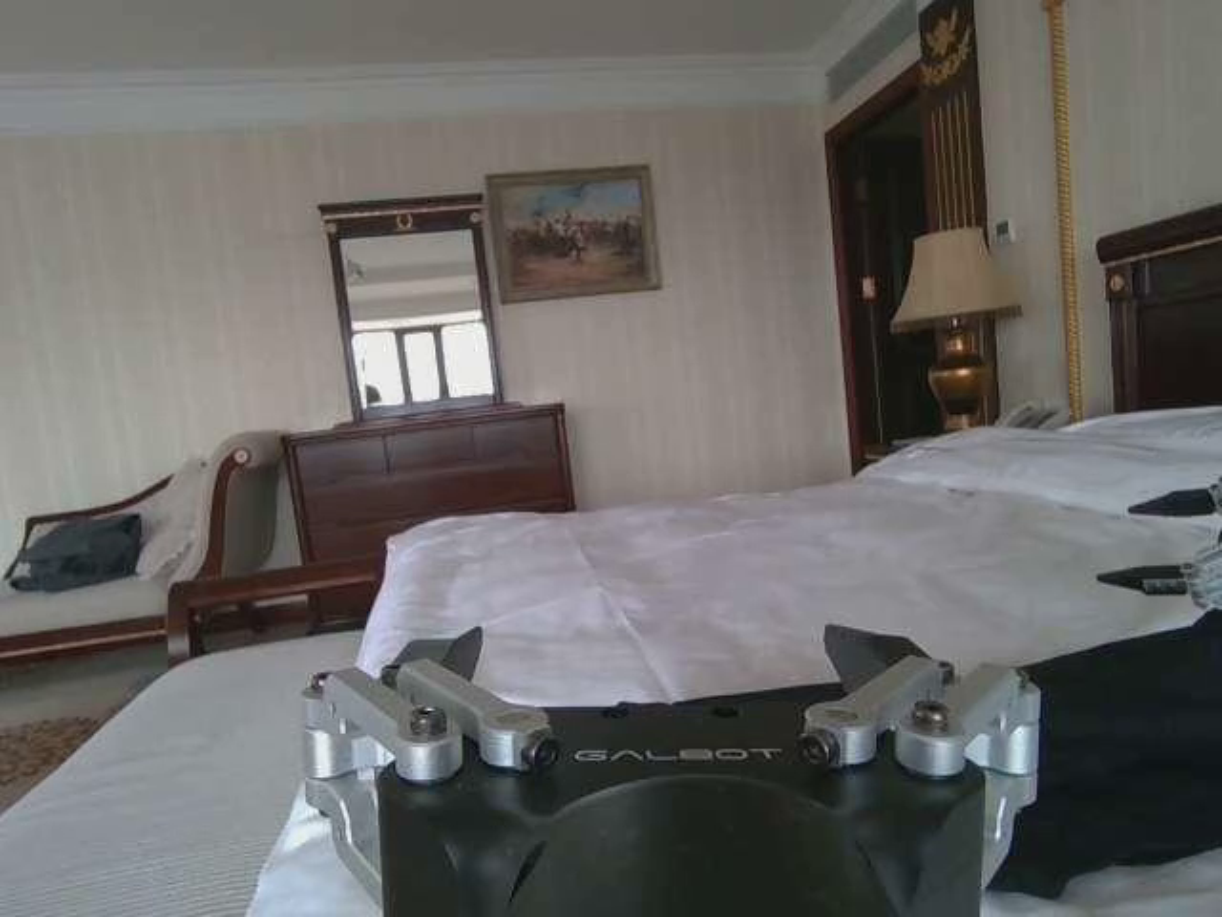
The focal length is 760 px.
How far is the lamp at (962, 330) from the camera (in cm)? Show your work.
True size ≈ 56.4 cm
Opposite edges: (917, 241), (988, 382)
Size in pixels = √((988 - 917)² + (382 - 241)²) = 158 px
Depth = focal length × true size / size in pixels = 760 × 56.4 / 158 = 271.3 cm
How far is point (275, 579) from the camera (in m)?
1.640
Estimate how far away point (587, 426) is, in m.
3.769
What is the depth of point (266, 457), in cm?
289.3
